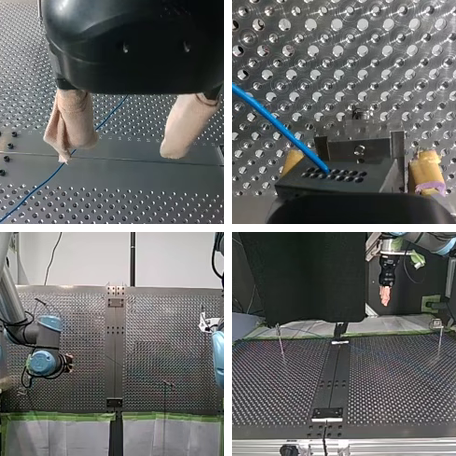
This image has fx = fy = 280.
Query: How far does the camera sit from pixel (363,132), in meters? No need to be exact.
Result: approximately 0.14 metres
Query: Distance, the holder at pixel (358,150) to pixel (411,49), in meters? No need to be exact.
Result: approximately 0.13 metres
Query: Please compare the holder at pixel (358,150) and pixel (260,9) and say which is nearer to the camera.
Result: the holder at pixel (358,150)
Query: Quick check: how far is pixel (387,72) from pixel (363,132), in meters? No need to be exact.
Result: approximately 0.12 metres
Query: Report the depth value at pixel (411,49). I need it in meters. No need to be exact.
Result: approximately 0.24 metres
Query: Less than 0.2 metres between the lens and pixel (409,147)? Reply YES or NO.
Result: NO
Query: what is distance of pixel (400,95) to the camera
I need it in meters. No need to be exact.
Result: approximately 0.26 metres
